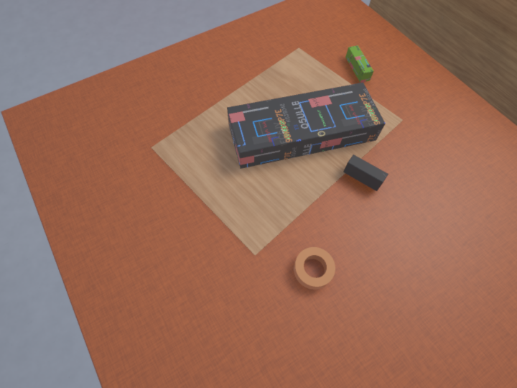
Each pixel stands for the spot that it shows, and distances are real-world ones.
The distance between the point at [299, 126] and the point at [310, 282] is 0.242 meters.
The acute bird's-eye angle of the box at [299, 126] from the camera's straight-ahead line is 74 deg.
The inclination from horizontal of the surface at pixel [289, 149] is 90 deg.
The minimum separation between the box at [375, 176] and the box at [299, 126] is 0.034 meters.
